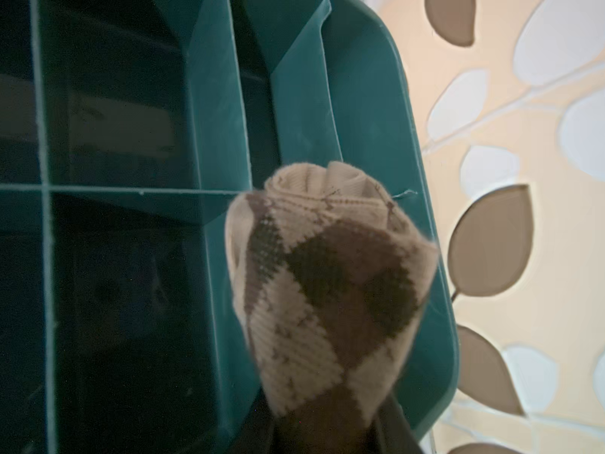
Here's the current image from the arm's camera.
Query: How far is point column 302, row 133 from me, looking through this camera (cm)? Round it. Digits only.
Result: 17
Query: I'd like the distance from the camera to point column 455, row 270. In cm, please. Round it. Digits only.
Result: 27
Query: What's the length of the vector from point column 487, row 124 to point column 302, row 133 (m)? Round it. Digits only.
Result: 0.20
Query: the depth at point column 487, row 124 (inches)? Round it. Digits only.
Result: 9
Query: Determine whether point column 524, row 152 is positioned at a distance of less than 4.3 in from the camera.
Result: No
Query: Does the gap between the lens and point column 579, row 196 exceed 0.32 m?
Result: No
